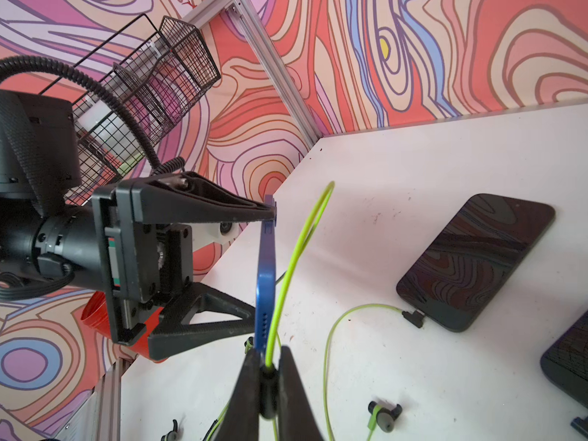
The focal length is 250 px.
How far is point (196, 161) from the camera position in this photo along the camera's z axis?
572 mm

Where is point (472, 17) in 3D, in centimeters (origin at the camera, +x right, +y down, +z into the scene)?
(24.2, -25.8, 36.2)

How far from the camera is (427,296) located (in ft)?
0.883

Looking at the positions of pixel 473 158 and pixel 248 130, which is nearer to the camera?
pixel 473 158

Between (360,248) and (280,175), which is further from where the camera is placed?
(280,175)

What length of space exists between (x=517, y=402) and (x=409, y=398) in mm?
72

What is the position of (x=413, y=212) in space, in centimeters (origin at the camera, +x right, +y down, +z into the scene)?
(16.2, -1.0, 35.7)

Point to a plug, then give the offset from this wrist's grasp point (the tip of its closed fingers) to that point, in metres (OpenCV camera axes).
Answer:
(413, 319), offset (0.128, 0.043, 0.167)

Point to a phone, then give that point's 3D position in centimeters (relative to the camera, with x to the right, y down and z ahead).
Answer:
[476,263], at (18.1, 4.0, 26.5)

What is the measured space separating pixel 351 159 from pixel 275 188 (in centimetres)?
24.6

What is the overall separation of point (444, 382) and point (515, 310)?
0.275 feet

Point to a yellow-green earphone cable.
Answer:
(296,247)

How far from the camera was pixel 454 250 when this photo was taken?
11.24 inches

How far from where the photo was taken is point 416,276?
288 mm

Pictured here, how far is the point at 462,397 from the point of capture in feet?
0.693

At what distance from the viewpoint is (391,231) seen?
356mm

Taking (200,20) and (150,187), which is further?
(200,20)

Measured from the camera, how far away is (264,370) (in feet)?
0.258

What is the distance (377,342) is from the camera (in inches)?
10.64
